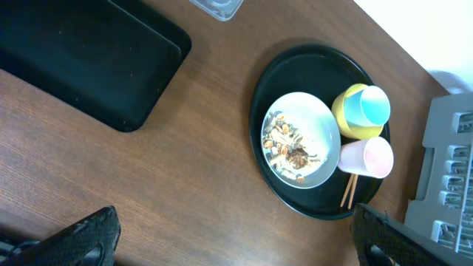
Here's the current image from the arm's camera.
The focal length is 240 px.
Tell me how far into the scene the light blue cup sits, measured from the camera. Use a full sentence. -> The camera sees the light blue cup at a depth of 18.9 inches.
How wide does the hand have to open to take the light blue cup? Use a full sentence. -> The light blue cup is roughly 3.5 inches across.
How far is the plate @ (303, 113) from where the picture was taken? Use a full sentence. -> Along the camera's viewing axis, the plate @ (303, 113) is 19.0 inches out.
What's the distance to the black tray @ (312, 69) from the camera position? Use a full sentence. -> The black tray @ (312, 69) appears at a camera distance of 20.3 inches.
